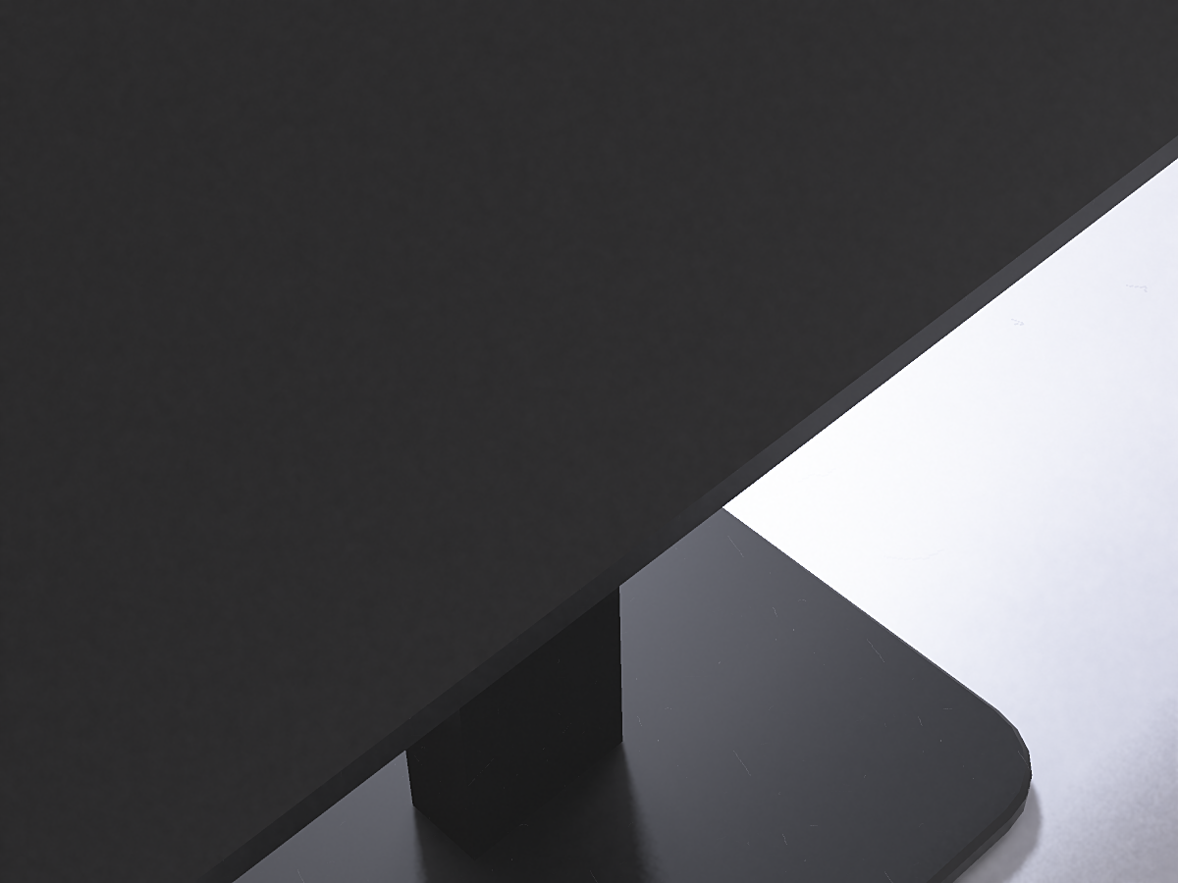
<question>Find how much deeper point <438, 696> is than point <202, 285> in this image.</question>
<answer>By about 0.136 meters.</answer>
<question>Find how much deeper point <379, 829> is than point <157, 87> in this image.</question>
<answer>By about 0.258 meters.</answer>
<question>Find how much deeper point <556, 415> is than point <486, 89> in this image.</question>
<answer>By about 0.080 meters.</answer>
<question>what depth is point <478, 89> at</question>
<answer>0.464 meters from the camera.</answer>
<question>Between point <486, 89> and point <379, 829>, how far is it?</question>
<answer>That's roughly 0.262 meters.</answer>
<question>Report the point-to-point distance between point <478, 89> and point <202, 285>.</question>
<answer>Roughly 0.067 meters in a straight line.</answer>
